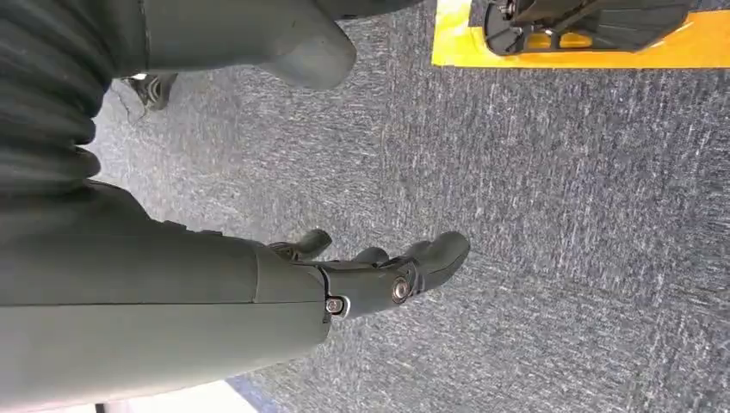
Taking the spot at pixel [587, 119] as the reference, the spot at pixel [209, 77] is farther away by 0.58 meters.
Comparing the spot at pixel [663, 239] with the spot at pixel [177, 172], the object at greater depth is the spot at pixel [177, 172].
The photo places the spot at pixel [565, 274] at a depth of 0.55 meters.
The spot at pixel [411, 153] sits 0.68 meters from the camera.
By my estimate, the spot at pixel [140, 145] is 1.45 meters from the camera.
